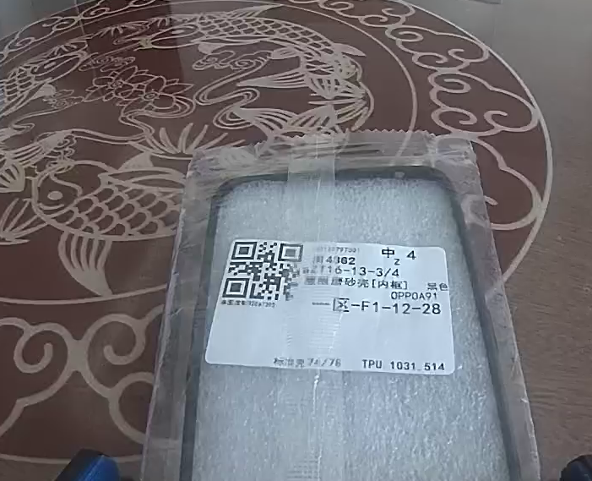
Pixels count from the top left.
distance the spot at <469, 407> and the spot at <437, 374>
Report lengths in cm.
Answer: 1.1 cm.
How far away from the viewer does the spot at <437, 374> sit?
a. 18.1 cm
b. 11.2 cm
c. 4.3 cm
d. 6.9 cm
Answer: b.
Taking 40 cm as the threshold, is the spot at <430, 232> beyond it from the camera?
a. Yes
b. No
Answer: b.
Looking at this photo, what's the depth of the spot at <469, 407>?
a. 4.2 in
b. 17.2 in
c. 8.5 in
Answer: a.
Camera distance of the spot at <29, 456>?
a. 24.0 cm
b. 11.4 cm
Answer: b.
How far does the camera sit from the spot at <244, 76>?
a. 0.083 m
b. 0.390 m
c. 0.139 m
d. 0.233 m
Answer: d.
